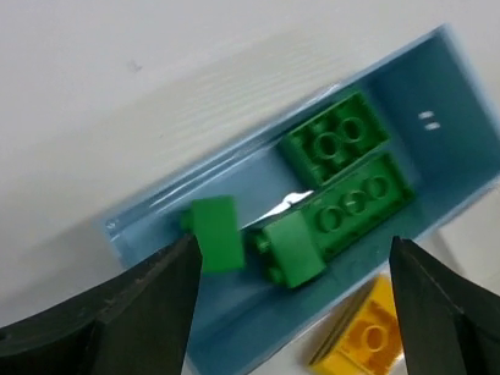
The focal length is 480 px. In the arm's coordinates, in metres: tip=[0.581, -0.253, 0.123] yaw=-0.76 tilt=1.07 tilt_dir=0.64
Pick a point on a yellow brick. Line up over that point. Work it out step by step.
Yellow brick: at (366, 342)
Spot straight below the gripper: (242, 259)
Offset right in the picture ≈ 0.059 m
Offset up in the picture ≈ -0.042 m
Picture right, in the arm's axes = (cos(yaw), sin(yaw)) = (cos(-0.76), sin(-0.76)) = (0.725, -0.689)
Picture up, in the arm's axes = (-sin(yaw), cos(yaw)) = (0.689, 0.725)
Move = offset right × picture right + offset up × picture up = 0.059 × (0.725, -0.689) + (-0.042) × (0.689, 0.725) = (0.014, -0.071) m
Goal = tip + move = (0.581, -0.253) + (0.014, -0.071) = (0.595, -0.324) m
Distance to move = √(0.014² + (-0.071)²) = 0.072 m
Already lined up (within 0.02 m)? 0.072 ≥ 0.02, so no
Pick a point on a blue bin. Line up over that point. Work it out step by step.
Blue bin: at (457, 130)
Spot straight below the gripper: (242, 259)
Offset right in the picture ≈ 0.097 m
Offset up in the picture ≈ 0.062 m
Picture right, in the arm's axes = (cos(yaw), sin(yaw)) = (cos(-0.76), sin(-0.76)) = (0.725, -0.689)
Picture up, in the arm's axes = (-sin(yaw), cos(yaw)) = (0.689, 0.725)
Move = offset right × picture right + offset up × picture up = 0.097 × (0.725, -0.689) + 0.062 × (0.689, 0.725) = (0.113, -0.022) m
Goal = tip + move = (0.581, -0.253) + (0.113, -0.022) = (0.694, -0.275) m
Distance to move = √(0.113² + (-0.022)²) = 0.115 m
Already lined up (within 0.02 m)? 0.115 ≥ 0.02, so no
